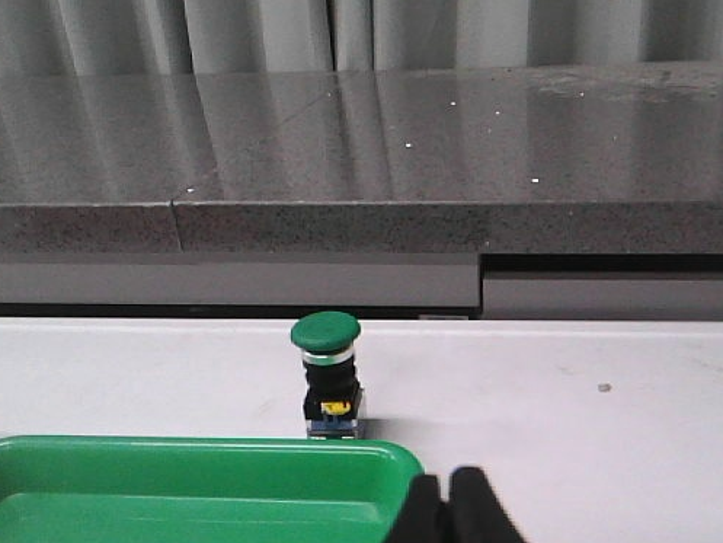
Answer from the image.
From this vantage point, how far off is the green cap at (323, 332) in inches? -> 15 inches
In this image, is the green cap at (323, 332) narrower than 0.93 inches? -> No
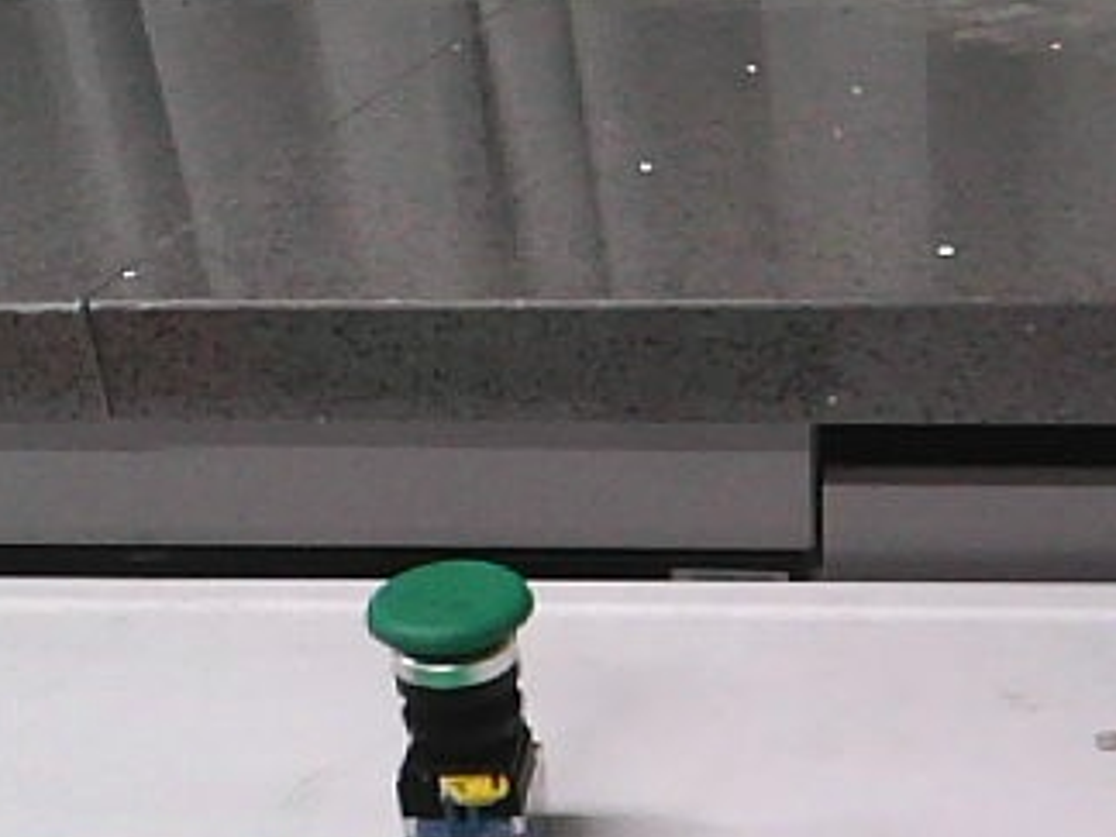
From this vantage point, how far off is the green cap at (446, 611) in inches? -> 15 inches
